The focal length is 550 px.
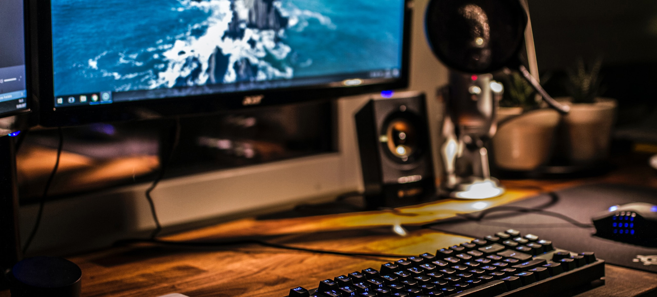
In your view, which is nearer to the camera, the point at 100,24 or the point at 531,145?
the point at 100,24

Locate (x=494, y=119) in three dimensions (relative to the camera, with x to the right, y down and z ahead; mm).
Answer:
(340, -60, 1127)

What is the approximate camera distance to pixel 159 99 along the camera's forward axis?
0.79m

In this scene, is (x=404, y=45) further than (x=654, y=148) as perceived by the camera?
No

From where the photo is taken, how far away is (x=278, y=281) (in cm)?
69

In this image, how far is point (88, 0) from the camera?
28.0 inches

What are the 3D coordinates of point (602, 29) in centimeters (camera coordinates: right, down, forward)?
(80, -35, 161)

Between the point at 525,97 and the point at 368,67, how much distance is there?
0.45m

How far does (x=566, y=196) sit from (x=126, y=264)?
0.81 meters

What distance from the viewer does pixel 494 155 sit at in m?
1.32

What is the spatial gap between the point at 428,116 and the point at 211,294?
783 millimetres

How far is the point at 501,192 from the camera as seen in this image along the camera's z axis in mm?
1128

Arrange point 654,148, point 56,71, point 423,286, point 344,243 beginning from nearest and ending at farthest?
point 423,286 < point 56,71 < point 344,243 < point 654,148

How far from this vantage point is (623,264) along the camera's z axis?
715 millimetres

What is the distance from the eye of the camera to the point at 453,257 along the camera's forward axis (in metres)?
0.66

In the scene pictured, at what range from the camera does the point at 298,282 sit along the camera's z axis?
69 cm

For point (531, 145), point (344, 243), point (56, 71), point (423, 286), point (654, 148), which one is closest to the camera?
point (423, 286)

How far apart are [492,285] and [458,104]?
1.94 feet

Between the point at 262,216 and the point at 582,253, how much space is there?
564 millimetres

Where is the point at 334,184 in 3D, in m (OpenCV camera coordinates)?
(0.01, 0.08, 1.20)

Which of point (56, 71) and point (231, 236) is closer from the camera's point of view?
point (56, 71)

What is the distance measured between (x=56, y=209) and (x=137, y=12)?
33cm

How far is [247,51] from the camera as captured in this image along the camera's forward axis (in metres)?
0.88
